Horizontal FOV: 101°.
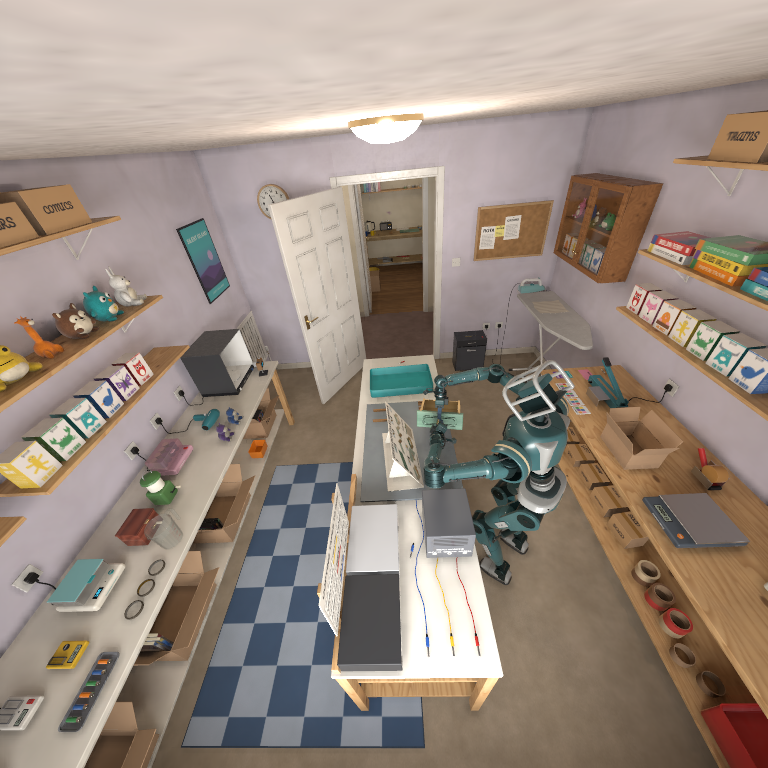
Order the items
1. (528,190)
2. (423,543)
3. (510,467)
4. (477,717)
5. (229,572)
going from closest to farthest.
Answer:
1. (510,467)
2. (423,543)
3. (477,717)
4. (229,572)
5. (528,190)

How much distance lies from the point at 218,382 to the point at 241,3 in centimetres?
257.7

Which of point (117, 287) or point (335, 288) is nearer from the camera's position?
point (117, 287)

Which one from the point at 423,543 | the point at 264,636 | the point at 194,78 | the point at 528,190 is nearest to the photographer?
the point at 194,78

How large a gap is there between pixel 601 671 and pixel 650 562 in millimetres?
625

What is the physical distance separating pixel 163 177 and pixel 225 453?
2.139 meters

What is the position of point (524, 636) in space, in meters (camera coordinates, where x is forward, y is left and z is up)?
(1.780, -0.794, -1.427)

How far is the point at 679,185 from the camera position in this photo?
185.3 centimetres

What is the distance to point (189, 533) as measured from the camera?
1.628 metres

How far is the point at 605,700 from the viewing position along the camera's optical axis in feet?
5.113

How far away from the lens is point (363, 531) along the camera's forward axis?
142.5 centimetres

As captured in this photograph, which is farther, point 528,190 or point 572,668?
point 528,190

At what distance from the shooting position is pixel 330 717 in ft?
5.210

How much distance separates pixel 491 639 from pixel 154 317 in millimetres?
2663

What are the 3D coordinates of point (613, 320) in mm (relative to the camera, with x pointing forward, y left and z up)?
(2494, -1817, 503)

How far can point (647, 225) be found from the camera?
2.104 metres

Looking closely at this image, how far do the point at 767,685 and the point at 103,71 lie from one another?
2.123 metres

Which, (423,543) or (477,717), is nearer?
(423,543)

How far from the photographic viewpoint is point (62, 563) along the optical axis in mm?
1531

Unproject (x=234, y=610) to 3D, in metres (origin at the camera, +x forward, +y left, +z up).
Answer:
(1.998, 0.949, -1.437)

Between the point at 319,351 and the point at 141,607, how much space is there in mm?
2304

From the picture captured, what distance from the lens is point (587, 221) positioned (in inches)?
95.50

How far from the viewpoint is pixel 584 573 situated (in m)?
2.001
